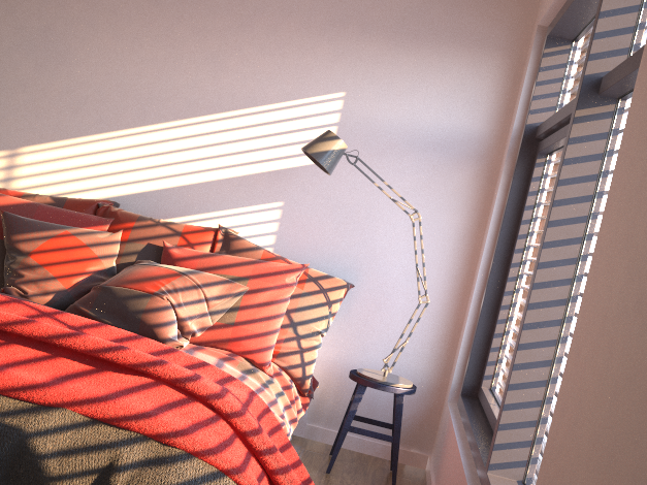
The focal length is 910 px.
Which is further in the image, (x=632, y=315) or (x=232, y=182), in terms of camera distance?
(x=232, y=182)

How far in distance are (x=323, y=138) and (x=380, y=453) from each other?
175 centimetres

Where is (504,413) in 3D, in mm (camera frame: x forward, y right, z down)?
(3168, 612, 583)

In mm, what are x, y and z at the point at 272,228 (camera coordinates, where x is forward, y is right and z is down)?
(4969, -276, -75)

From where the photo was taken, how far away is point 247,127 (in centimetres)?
497

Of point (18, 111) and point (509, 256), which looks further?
point (18, 111)

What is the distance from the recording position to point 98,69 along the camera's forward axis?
198 inches

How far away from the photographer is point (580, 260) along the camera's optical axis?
10.2 feet

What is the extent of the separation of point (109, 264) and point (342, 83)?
1.58m

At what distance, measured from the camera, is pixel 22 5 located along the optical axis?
507 centimetres

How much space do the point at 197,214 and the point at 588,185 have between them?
2.44m

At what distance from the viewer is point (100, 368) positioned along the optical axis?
9.99ft

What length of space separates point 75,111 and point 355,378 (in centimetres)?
217

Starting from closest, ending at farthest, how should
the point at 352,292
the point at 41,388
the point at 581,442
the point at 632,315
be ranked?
the point at 632,315 < the point at 581,442 < the point at 41,388 < the point at 352,292

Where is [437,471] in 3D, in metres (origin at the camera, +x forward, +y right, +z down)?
(4.40, 0.54, 1.09)

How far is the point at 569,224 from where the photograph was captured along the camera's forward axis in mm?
3141

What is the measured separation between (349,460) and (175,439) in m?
2.11

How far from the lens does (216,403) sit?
2968mm

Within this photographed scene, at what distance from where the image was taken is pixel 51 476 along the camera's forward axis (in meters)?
2.66

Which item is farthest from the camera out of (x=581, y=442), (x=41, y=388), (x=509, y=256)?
(x=509, y=256)

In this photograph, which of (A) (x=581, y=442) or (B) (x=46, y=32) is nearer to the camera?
(A) (x=581, y=442)

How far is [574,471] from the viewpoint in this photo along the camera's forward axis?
5.77 ft

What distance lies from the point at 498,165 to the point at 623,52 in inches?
69.3
